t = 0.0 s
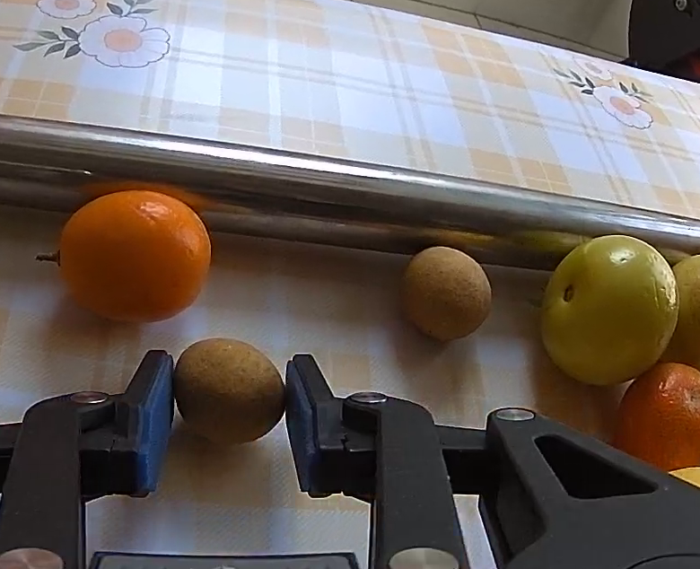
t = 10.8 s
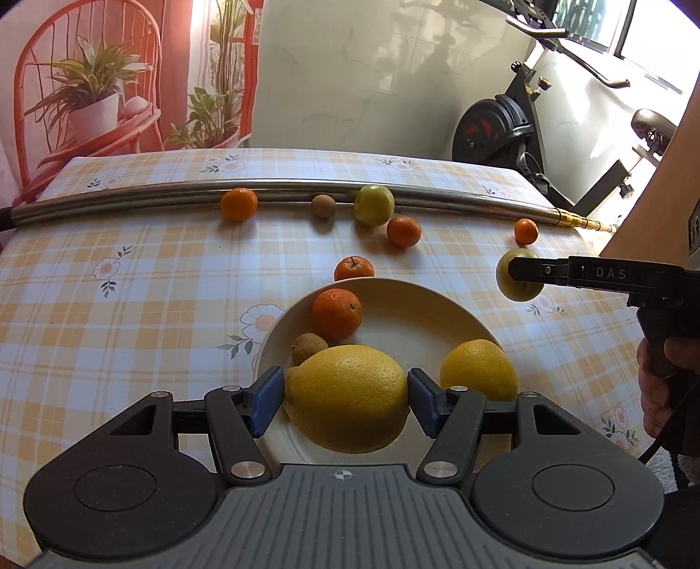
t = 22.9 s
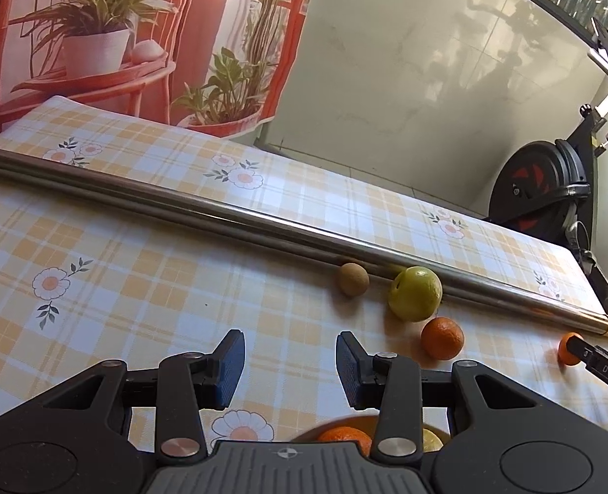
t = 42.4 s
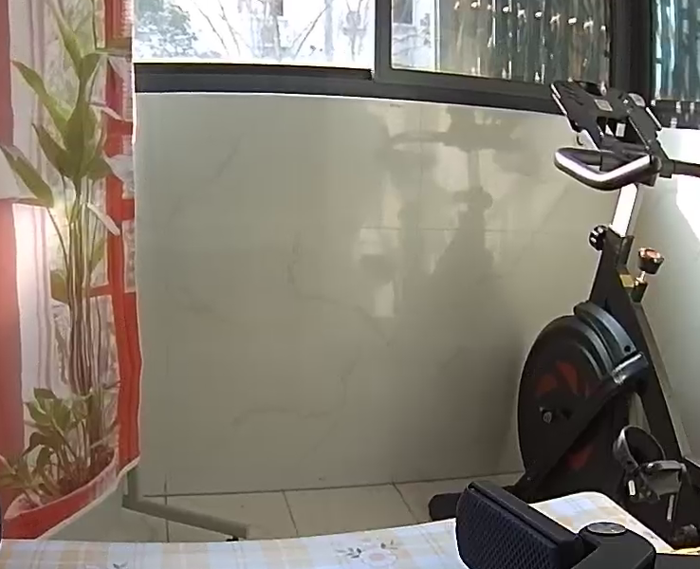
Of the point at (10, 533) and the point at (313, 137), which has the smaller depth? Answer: point at (10, 533)
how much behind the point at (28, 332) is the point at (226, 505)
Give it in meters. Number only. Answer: 0.582
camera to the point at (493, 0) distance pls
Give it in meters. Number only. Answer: 1.867
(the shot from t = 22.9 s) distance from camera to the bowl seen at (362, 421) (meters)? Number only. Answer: 0.202
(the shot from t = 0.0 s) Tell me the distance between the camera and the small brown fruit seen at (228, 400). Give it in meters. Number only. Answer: 0.142
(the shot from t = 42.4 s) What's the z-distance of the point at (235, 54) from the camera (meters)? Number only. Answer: 1.621
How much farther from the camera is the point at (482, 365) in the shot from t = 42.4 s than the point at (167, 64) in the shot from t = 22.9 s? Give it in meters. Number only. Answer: 1.164
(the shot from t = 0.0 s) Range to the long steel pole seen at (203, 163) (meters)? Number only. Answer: 0.189
